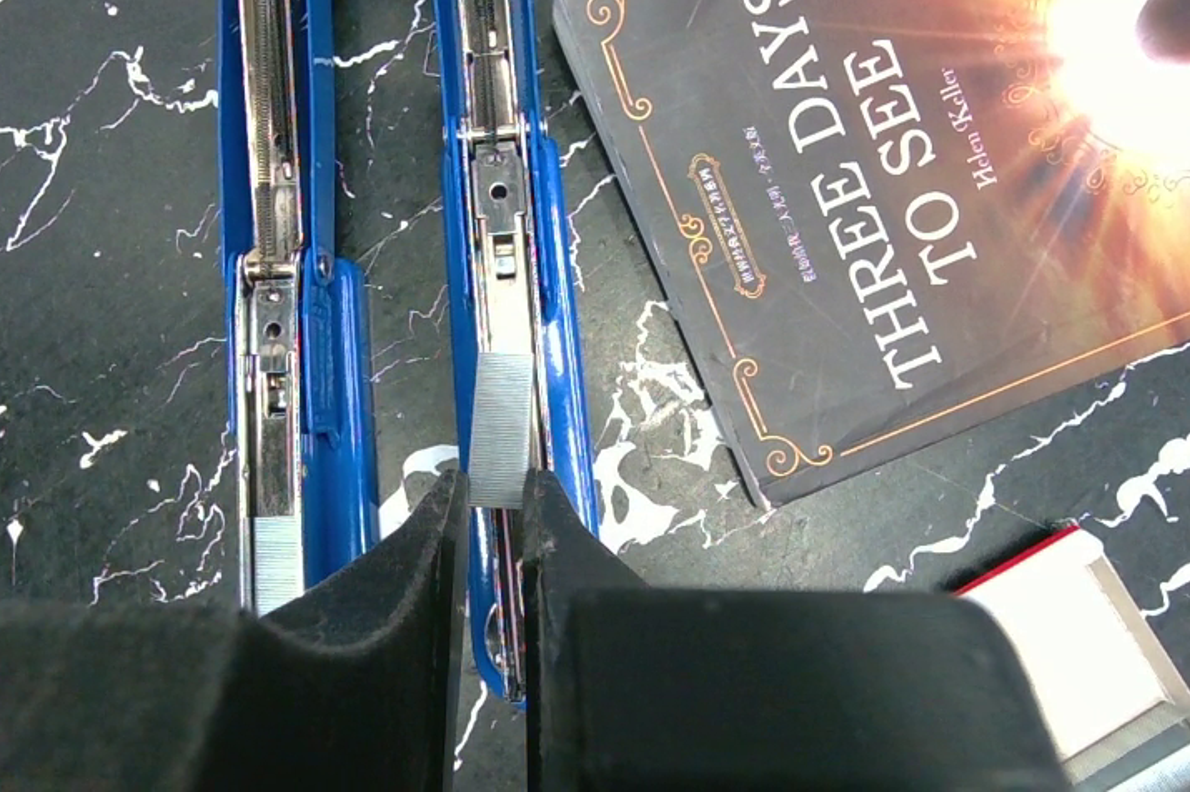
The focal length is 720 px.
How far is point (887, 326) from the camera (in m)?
0.18
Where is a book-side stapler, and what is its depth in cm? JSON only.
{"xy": [503, 192], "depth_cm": 17.2}
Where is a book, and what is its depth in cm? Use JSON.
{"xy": [912, 208], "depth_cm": 18.4}
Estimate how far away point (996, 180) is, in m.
0.18
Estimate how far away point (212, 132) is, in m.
0.20
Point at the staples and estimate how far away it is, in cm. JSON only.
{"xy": [500, 420], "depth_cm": 14.6}
